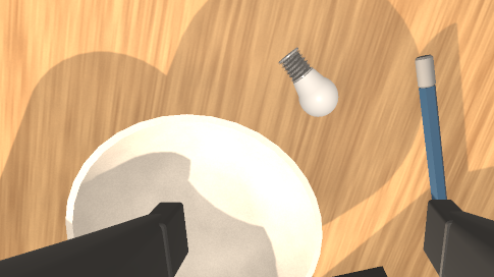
* **the bowl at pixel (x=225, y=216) horizontal side vs hand:** left
* **left/right shift for the bulb:** 3 mm right
* **fingertip proximity the pencil or the spot at pixel (x=30, y=54):** the pencil
* **forward gap from the fingertips along the tool axis to the bulb:** 60 mm
* **claw alignment to the spot at pixel (x=26, y=84):** 135 mm left, 44 mm up
* **pre-approach fingertip alignment for the spot at pixel (x=229, y=161):** 40 mm left, 4 mm up
